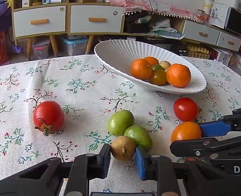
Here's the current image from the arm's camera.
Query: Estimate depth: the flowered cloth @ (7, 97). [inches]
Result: ~8.8 inches.
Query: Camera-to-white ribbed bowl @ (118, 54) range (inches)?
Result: ~12.4 inches.
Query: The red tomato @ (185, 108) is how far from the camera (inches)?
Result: ~8.3 inches.
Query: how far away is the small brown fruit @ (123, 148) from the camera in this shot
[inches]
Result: ~5.6 inches.
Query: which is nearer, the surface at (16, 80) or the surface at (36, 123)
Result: The surface at (36, 123).
